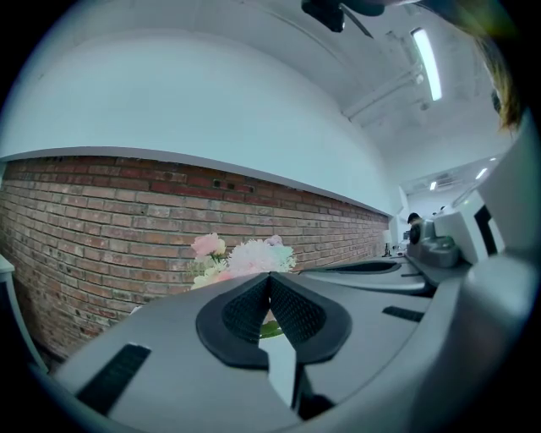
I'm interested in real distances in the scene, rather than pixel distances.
Question: How far is it from point (354, 276) over to point (380, 205)? Reply in plain English.
Answer: Around 2.191 metres.

Question: What distance separates point (186, 213) from point (373, 141)? Reply in plain English.
Answer: They're about 3.545 metres apart.

Question: Depth estimate for point (380, 205), please. Reply in plain English.
Answer: 1.544 metres from the camera.

Question: Quick one: depth of point (379, 203)? Reply in plain English.
Answer: Roughly 1.532 metres.

